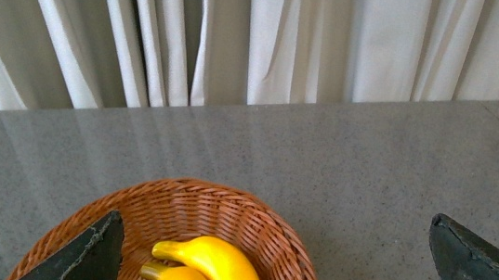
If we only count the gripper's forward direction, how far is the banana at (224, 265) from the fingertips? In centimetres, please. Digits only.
14.2
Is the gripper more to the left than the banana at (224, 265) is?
nope
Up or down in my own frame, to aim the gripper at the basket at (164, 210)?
down
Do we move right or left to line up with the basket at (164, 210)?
left
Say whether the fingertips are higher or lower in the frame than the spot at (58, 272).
higher
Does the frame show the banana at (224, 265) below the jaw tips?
yep
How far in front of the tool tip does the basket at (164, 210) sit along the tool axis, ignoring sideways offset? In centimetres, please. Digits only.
21.5
